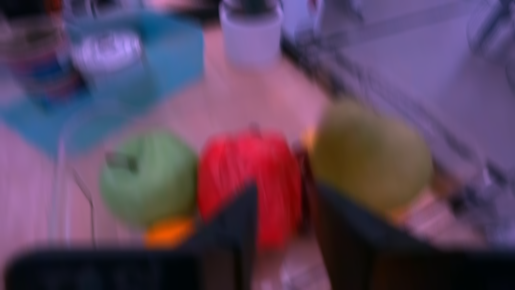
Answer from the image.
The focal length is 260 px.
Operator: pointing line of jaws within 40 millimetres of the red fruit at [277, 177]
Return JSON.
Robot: {"answer": true}
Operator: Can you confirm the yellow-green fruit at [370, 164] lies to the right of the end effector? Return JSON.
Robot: {"answer": true}
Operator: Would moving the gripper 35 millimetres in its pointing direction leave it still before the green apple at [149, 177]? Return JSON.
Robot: {"answer": true}
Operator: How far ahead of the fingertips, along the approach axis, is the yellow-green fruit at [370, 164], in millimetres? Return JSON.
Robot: {"answer_mm": 61}
